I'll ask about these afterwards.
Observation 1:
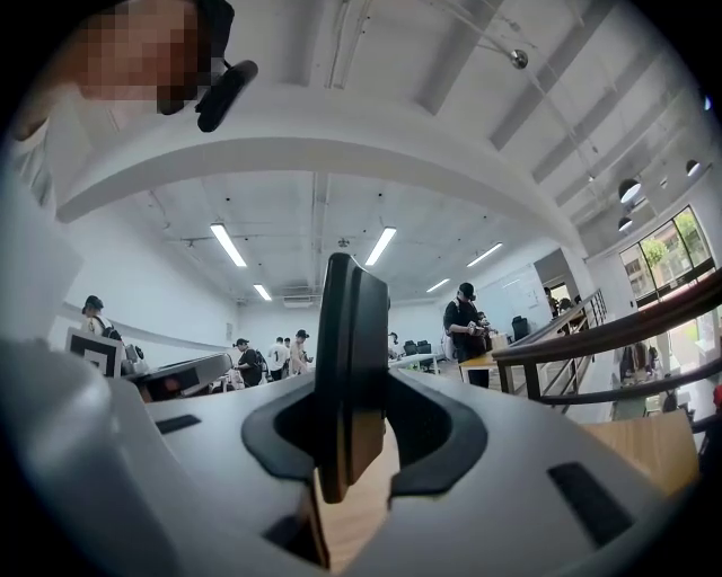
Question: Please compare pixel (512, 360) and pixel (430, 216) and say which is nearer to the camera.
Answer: pixel (512, 360)

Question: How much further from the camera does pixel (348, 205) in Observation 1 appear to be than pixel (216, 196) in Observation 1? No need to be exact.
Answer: 1.1 m

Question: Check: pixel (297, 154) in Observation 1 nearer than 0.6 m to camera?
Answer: no

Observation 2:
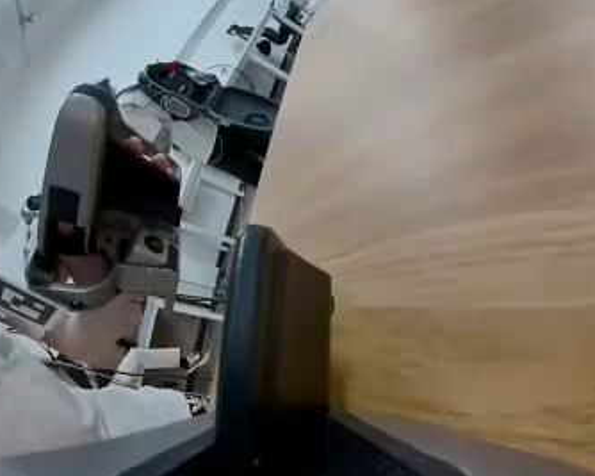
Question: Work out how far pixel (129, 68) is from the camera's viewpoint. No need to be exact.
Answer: 3.1 m

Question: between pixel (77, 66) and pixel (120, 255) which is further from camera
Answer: pixel (77, 66)

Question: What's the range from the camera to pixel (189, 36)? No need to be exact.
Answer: 3.4 m

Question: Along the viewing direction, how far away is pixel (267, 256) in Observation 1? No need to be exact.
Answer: 3.8 m

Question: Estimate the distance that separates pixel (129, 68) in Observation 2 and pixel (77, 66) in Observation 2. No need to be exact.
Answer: 0.7 m

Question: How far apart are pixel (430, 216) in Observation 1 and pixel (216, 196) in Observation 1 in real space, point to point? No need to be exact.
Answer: 4.3 m

